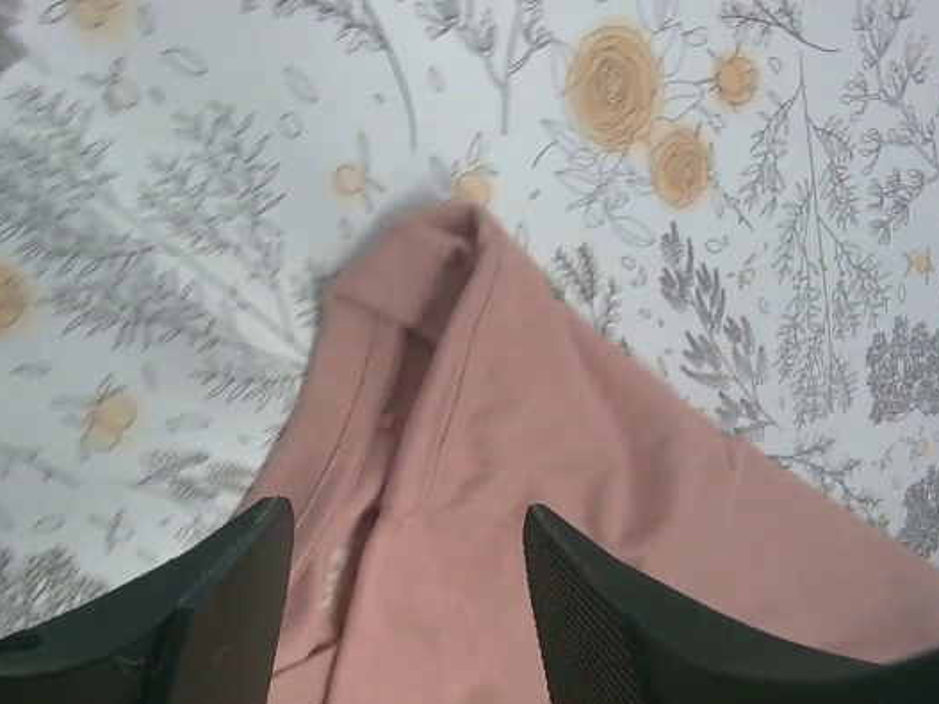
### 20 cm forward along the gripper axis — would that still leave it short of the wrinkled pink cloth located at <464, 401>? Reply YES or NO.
NO

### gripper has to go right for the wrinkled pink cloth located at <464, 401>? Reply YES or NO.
YES

